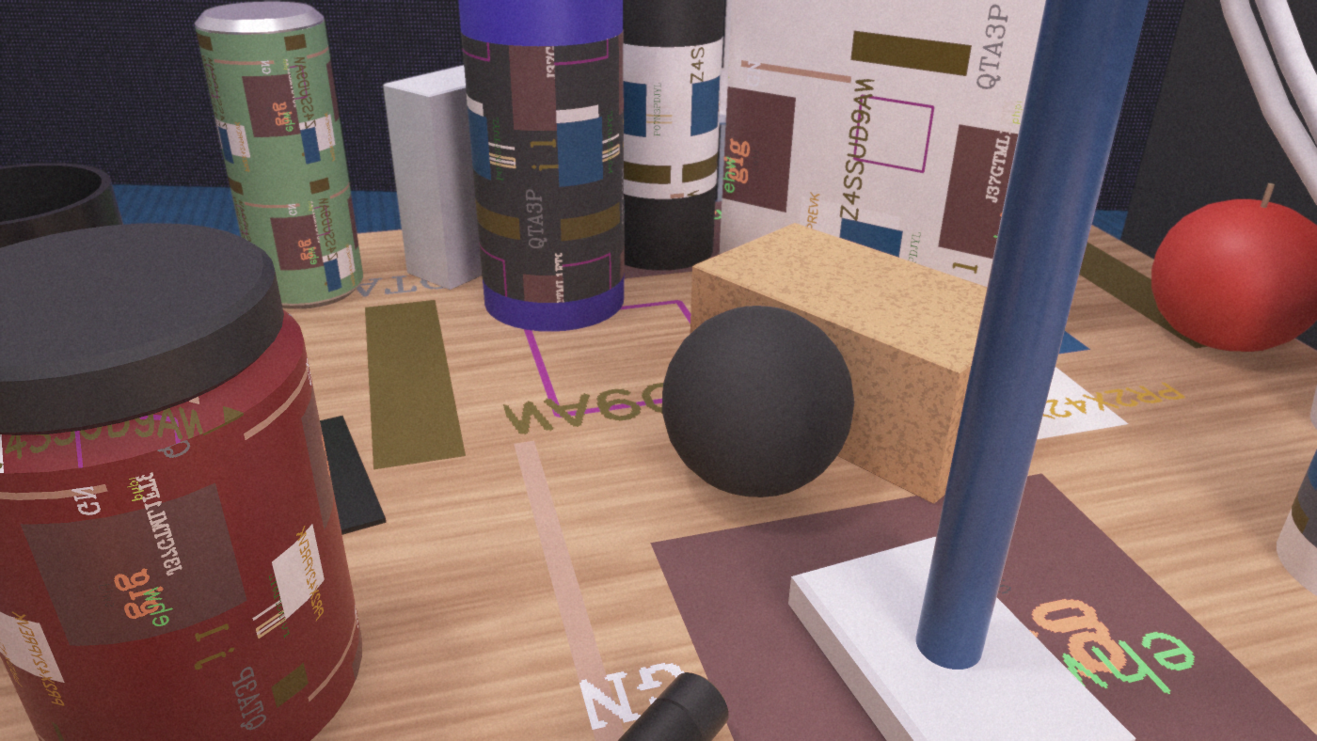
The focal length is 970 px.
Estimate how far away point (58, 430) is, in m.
0.18
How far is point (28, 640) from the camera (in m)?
0.20
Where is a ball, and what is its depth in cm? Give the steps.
Location: (757, 402)
Edge pixels: (662, 401), (853, 401)
Apparent size = 853 - 662 = 191 px
Real size ~ 6.3 cm
Distance = focal length * real size / apparent size = 970 * 6.3 / 191 = 32.0 cm
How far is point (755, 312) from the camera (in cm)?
32.4
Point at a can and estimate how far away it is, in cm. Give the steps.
Location: (283, 144)
Edge pixels: (224, 163), (342, 144)
Apparent size = sqrt((342 - 224)**2 + (163 - 144)**2) = 120 px
Real size ~ 5.2 cm
Distance = focal length * real size / apparent size = 970 * 5.2 / 120 = 42.0 cm
